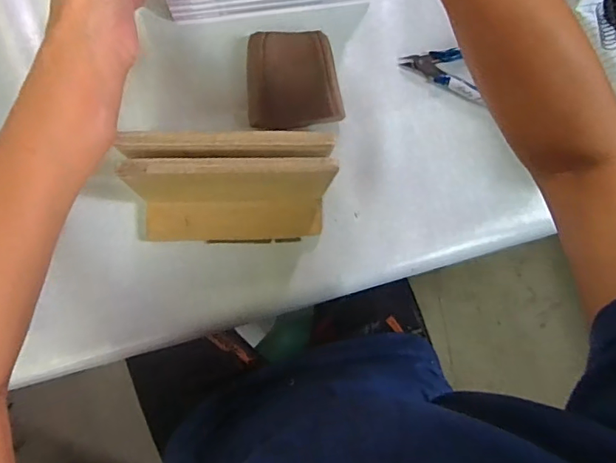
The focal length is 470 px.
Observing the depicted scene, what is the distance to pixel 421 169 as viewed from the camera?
0.469 m

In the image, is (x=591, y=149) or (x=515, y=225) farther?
(x=515, y=225)

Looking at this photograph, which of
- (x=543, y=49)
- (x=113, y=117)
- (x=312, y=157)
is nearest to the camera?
(x=543, y=49)

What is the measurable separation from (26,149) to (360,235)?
28.4 cm

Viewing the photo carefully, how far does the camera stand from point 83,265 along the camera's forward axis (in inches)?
16.32

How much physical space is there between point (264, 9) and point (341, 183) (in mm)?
185

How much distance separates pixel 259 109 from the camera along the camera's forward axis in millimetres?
442

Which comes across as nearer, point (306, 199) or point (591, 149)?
point (591, 149)

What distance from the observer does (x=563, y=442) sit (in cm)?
24.4

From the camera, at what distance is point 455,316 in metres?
1.363

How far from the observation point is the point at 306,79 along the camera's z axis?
447mm

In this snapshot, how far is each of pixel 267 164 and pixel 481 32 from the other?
160 mm

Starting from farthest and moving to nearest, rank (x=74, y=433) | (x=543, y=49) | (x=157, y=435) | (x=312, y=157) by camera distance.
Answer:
(x=74, y=433)
(x=157, y=435)
(x=312, y=157)
(x=543, y=49)

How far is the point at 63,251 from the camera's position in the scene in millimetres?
417

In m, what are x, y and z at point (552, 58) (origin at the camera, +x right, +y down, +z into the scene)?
(0.141, -0.099, 0.272)

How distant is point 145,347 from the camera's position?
0.419m

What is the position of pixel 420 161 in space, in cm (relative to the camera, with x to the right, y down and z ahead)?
(11.2, -6.9, 47.0)

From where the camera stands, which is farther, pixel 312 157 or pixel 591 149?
pixel 312 157

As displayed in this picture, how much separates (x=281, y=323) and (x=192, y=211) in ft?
1.032

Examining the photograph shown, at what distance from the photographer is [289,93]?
1.461ft

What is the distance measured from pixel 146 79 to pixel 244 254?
0.190m

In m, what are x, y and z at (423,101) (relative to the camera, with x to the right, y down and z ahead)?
(0.117, -0.131, 0.478)

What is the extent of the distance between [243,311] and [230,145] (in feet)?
0.549
